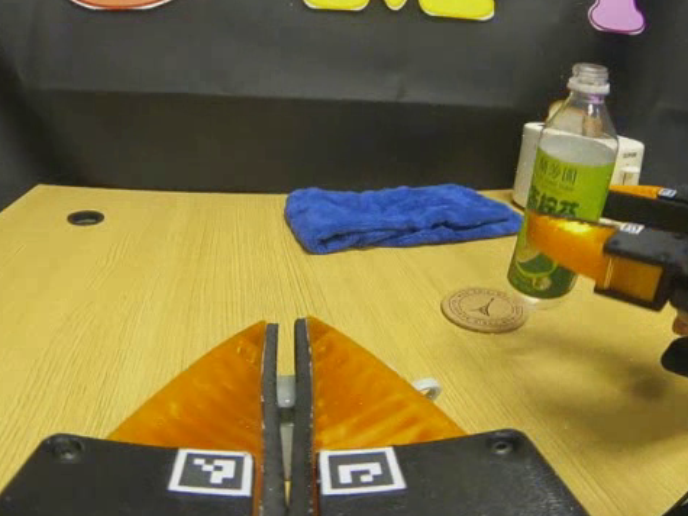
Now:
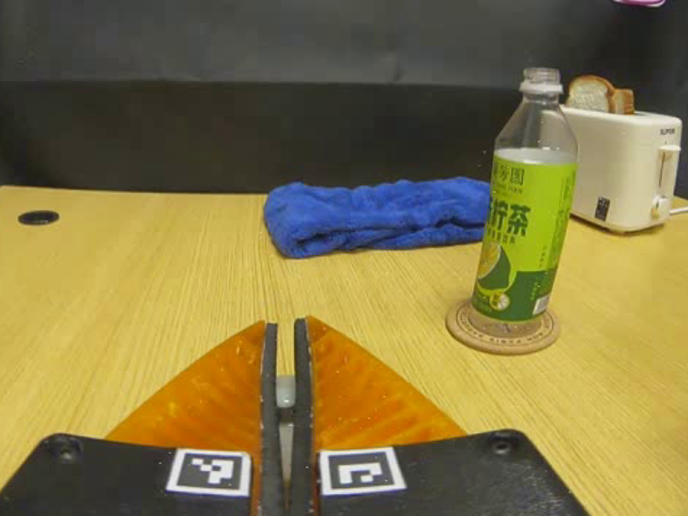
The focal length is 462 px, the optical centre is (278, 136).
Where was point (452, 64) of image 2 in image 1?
[448, 84]
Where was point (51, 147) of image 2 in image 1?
[86, 150]
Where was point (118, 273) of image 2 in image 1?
[174, 269]
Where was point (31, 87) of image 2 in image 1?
[67, 95]
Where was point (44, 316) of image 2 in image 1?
[125, 309]
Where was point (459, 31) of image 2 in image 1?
[457, 55]
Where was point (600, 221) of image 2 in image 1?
hidden
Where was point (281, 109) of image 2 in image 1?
[298, 121]
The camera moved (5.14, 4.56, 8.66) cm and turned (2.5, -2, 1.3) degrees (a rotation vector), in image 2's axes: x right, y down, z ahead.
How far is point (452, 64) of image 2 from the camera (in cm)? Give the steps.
In image 1: (448, 84)
Lens distortion: too large to triangulate
Depth ≈ 62.4 cm
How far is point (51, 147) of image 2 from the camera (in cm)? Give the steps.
In image 1: (86, 150)
Lens distortion: too large to triangulate
Depth ≈ 63.5 cm
